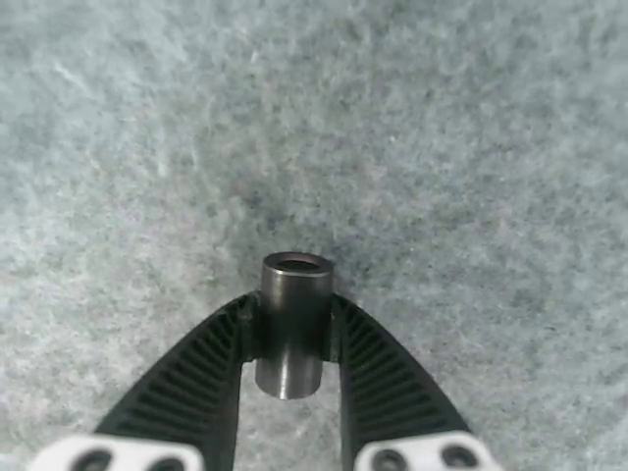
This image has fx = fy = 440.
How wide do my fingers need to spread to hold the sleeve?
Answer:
0.8 inches
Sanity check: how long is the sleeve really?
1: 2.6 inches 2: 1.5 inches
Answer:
2
